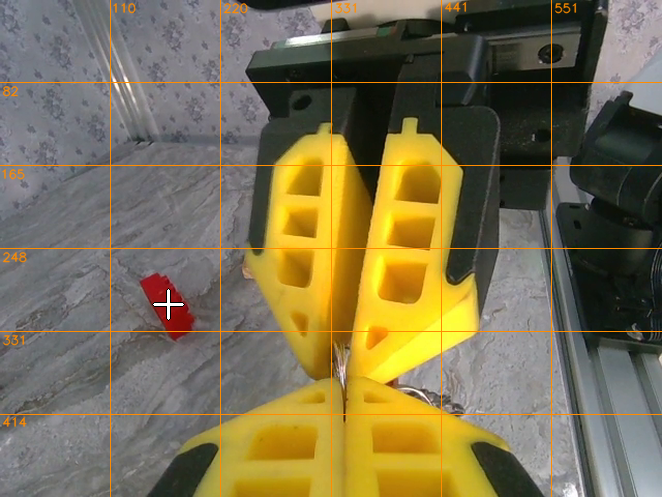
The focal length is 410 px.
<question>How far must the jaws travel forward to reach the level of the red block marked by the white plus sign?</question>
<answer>23.2 cm</answer>
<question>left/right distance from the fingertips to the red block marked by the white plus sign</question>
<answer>left by 15.3 cm</answer>
